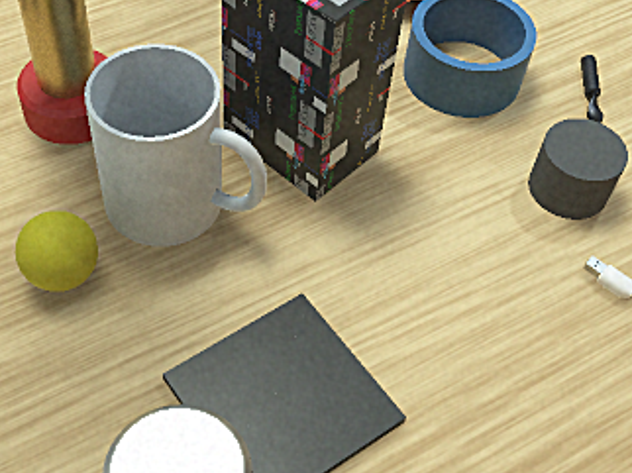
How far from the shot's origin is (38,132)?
660mm

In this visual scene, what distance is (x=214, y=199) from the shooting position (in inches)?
24.05

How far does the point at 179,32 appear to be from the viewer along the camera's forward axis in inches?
29.30

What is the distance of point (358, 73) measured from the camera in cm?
58.0

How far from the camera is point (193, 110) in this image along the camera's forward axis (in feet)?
2.03

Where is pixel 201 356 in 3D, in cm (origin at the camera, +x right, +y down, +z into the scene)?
(-7.0, 7.3, 56.5)

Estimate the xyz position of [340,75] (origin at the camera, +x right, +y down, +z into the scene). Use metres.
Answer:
(0.014, -0.097, 0.563)

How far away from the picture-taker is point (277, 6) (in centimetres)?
54.9

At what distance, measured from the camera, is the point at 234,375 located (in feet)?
1.83

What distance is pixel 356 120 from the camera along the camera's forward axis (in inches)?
24.41

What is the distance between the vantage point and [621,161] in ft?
2.08

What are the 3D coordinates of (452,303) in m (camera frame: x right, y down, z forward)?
(0.088, 0.043, 0.610)
